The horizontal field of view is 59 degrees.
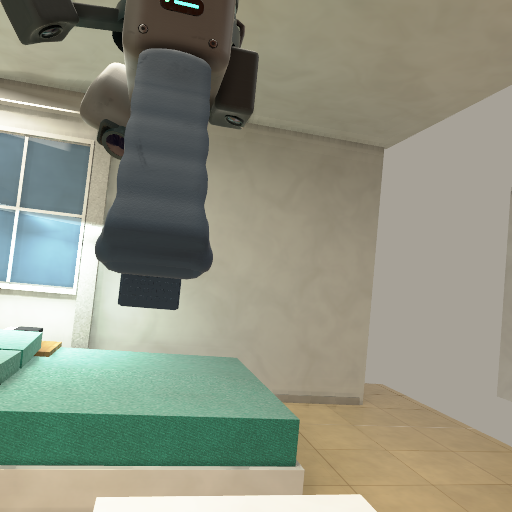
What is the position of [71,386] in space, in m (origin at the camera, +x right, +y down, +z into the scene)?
(-1.124, 0.795, 2.756)

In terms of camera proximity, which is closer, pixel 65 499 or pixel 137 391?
pixel 65 499

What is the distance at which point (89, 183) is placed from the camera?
4.331 m

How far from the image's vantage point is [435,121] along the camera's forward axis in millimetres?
4226

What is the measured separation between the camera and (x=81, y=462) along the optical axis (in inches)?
89.41

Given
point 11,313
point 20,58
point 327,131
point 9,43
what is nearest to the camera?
point 9,43

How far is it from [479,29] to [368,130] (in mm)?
1904

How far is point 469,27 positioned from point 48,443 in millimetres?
3309

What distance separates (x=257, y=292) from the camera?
4721 mm

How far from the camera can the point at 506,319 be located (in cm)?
614.6

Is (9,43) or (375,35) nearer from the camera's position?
(375,35)

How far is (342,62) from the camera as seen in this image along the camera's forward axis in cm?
330.4

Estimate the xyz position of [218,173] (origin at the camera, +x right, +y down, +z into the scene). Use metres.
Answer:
(-0.387, -0.851, 4.667)

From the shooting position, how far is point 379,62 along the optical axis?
3252 mm

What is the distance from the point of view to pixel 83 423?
227.9 centimetres

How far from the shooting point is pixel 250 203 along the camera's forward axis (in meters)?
4.735

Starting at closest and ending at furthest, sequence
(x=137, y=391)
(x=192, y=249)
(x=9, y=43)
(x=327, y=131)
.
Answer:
1. (x=192, y=249)
2. (x=137, y=391)
3. (x=9, y=43)
4. (x=327, y=131)

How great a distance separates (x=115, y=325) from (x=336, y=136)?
3.028 meters

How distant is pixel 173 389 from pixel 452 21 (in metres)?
2.839

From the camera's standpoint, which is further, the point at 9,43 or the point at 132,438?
the point at 9,43

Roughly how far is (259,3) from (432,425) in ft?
13.083

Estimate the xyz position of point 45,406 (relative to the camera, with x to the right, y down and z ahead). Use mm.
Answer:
(-1084, 775, 2328)

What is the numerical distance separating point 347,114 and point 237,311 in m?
2.216
